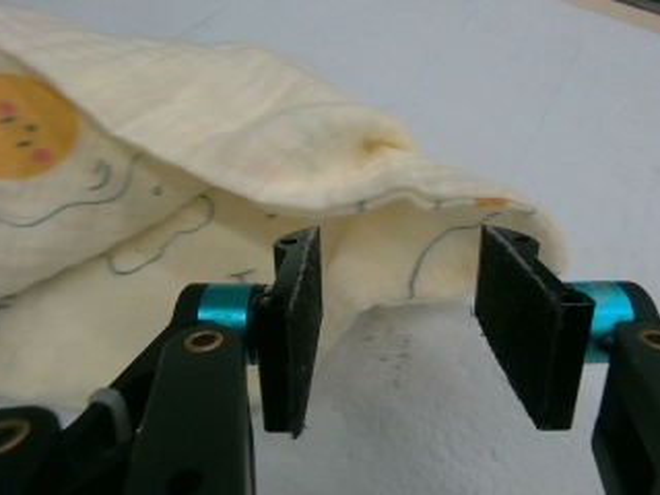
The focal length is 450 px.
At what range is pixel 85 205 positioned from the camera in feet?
0.57

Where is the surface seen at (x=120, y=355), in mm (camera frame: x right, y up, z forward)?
(-70, -36, 154)

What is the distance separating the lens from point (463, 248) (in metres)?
0.13

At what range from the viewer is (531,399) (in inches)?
3.02

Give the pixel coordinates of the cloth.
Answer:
[229,145]

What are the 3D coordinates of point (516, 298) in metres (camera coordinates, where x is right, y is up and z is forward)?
(0.035, -0.009, 0.082)

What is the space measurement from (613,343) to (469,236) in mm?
63

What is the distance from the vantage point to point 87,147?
0.18 metres

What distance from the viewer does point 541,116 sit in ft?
0.77

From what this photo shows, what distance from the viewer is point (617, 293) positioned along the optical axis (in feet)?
0.24

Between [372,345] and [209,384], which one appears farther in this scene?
[372,345]

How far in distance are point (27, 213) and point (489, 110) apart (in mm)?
216

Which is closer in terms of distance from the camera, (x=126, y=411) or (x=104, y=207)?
(x=126, y=411)

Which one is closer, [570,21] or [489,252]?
[489,252]

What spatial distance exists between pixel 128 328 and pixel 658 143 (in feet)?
0.87

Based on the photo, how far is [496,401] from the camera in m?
0.15

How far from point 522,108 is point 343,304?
0.16 meters

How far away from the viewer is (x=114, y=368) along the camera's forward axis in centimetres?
15.0
